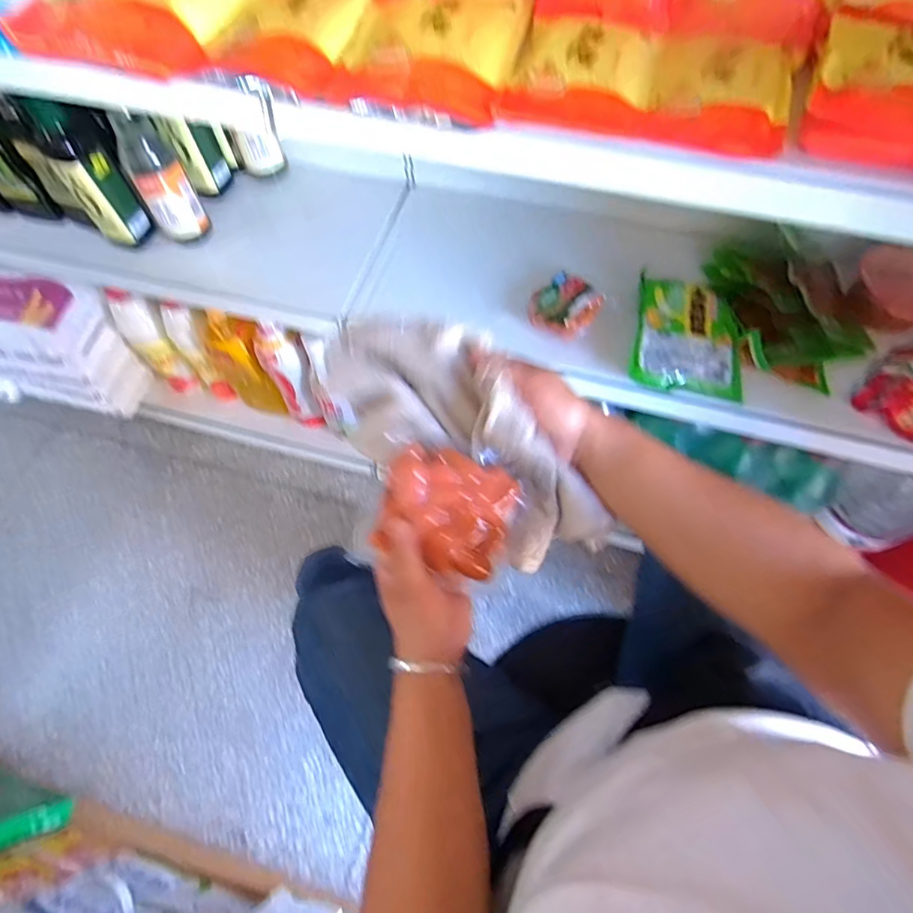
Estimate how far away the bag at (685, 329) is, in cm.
67.4
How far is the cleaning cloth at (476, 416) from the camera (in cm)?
39.3
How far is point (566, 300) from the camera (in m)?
0.685
